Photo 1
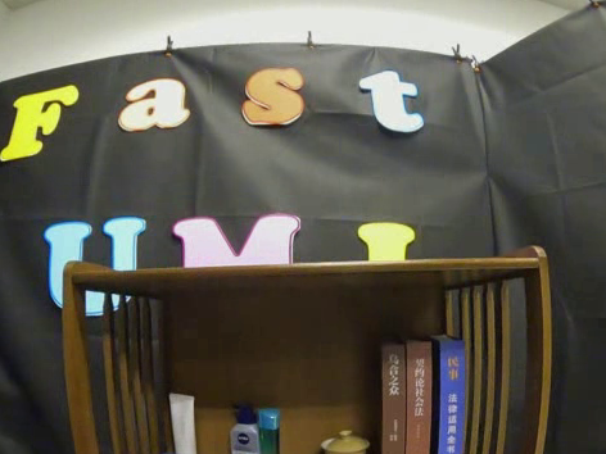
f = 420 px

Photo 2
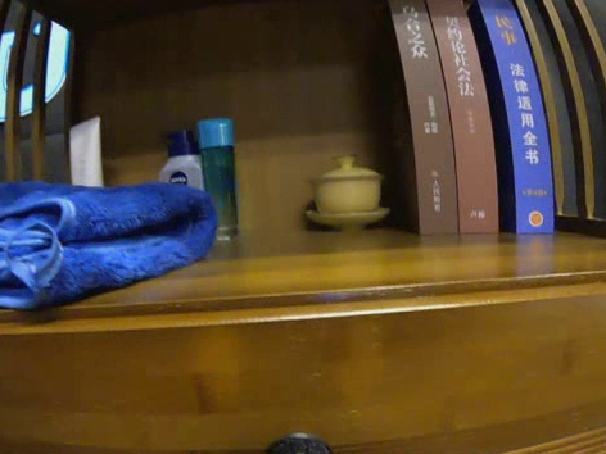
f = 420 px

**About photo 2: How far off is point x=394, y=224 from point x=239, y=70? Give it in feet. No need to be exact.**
1 foot

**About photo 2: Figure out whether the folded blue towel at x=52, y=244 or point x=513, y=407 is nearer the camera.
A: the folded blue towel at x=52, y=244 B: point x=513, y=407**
B

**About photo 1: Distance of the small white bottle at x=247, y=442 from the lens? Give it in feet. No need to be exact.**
2 feet

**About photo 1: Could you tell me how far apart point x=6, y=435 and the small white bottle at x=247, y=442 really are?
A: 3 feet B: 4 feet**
A

